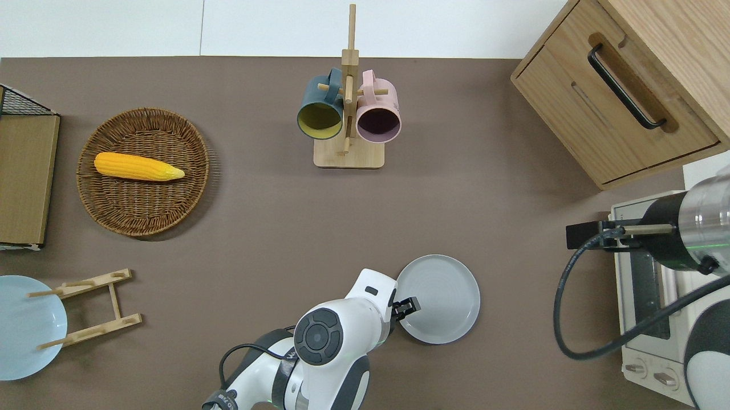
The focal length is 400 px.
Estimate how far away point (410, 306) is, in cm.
71.7
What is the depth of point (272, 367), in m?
0.556
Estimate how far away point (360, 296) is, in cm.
64.0
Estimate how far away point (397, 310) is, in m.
0.724
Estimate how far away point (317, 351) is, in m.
0.498
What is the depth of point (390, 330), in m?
0.677
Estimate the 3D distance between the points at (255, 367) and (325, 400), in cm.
11.3
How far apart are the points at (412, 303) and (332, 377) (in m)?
0.249
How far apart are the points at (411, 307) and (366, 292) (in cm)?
11.8
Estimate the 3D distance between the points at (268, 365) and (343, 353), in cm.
12.7
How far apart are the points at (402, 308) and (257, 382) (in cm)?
28.3
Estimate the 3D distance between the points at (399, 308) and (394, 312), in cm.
1.8
